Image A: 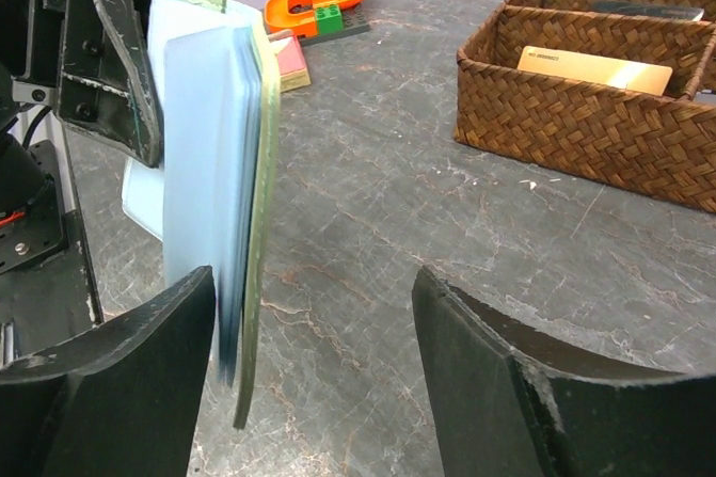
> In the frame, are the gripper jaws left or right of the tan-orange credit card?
left
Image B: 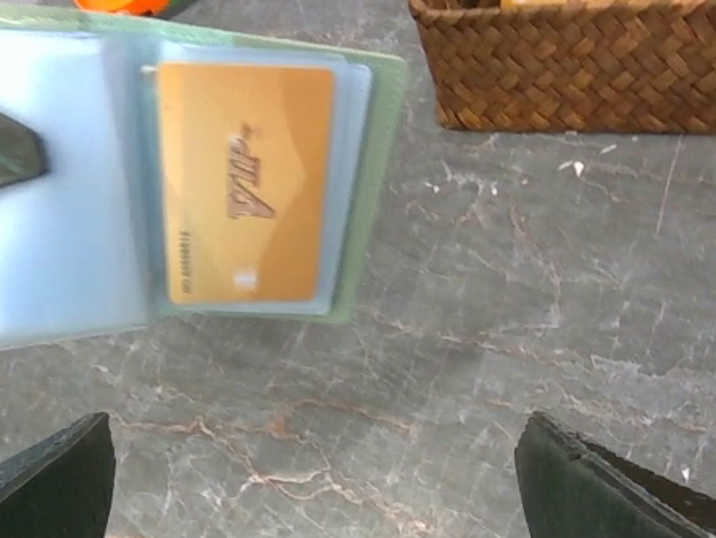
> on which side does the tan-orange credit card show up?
left
